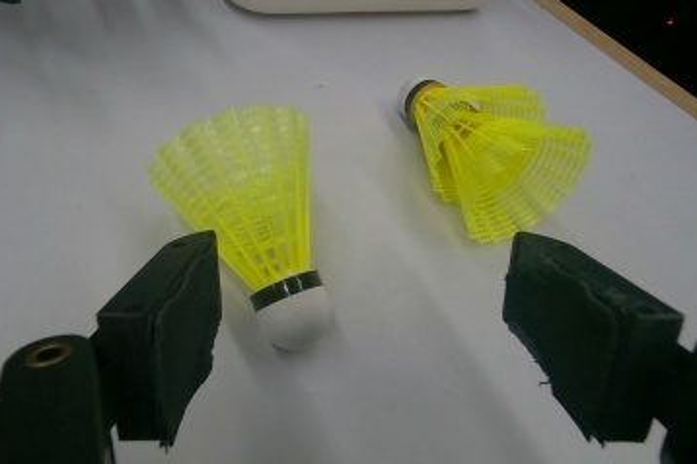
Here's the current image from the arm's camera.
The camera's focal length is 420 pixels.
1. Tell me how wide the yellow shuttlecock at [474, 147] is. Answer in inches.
2.4 in.
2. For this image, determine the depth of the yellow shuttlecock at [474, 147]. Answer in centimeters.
19.4 cm.
